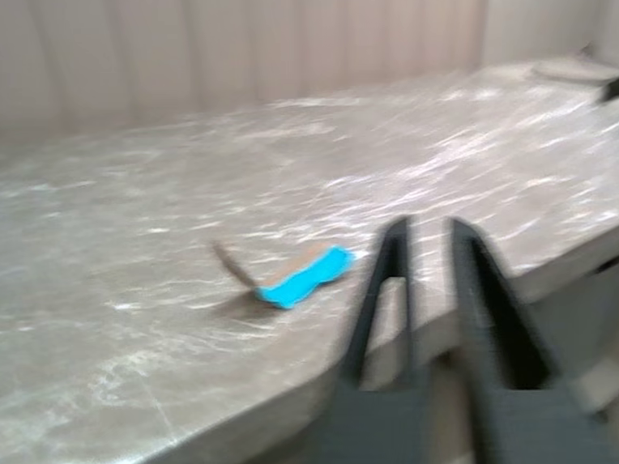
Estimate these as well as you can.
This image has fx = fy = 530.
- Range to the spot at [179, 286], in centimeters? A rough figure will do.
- 38 centimeters.
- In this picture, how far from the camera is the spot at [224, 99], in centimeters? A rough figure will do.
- 77 centimeters.
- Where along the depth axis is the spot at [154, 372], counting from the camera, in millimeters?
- 302 millimeters.
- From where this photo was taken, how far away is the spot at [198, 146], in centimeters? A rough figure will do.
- 63 centimeters.
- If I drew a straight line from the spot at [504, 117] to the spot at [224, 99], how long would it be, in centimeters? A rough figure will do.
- 39 centimeters.
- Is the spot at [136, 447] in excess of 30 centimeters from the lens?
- No.
